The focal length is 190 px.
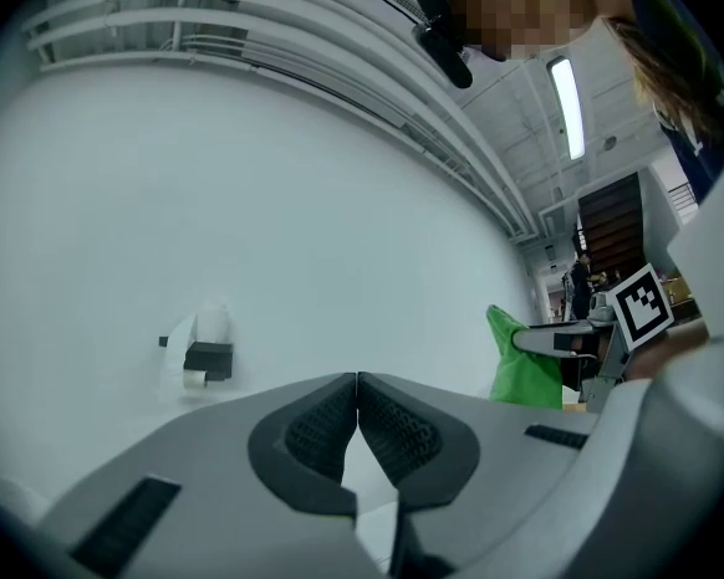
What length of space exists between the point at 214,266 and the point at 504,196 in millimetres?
2820

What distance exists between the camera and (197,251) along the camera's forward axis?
1.555ft

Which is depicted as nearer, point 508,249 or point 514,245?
point 508,249

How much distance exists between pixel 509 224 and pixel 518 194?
663 mm

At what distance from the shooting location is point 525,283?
2521 millimetres

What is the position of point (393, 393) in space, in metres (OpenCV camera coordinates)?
(0.015, 0.050, 0.084)

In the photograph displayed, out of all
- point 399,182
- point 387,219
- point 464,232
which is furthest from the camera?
point 464,232

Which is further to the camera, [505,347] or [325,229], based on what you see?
[325,229]

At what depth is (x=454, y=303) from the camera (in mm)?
1107

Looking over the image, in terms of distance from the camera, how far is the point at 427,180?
1.379 metres

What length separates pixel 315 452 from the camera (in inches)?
2.78

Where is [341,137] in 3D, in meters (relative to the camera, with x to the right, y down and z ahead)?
(-0.125, -0.953, 0.971)

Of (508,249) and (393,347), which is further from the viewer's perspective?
(508,249)

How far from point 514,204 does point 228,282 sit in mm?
3142

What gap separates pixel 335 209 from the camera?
31.51 inches

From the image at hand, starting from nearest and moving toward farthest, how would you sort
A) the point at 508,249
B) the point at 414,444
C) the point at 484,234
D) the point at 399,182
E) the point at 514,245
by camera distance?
1. the point at 414,444
2. the point at 399,182
3. the point at 484,234
4. the point at 508,249
5. the point at 514,245

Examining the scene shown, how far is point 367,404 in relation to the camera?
0.320 feet

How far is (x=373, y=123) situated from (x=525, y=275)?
332.9 centimetres

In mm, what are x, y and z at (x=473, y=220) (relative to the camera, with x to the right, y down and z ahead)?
(1162, -711, 1727)

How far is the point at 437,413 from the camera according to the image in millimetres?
66

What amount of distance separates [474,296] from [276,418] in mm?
1499

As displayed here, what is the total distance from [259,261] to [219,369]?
0.355 meters

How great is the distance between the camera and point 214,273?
0.493 metres
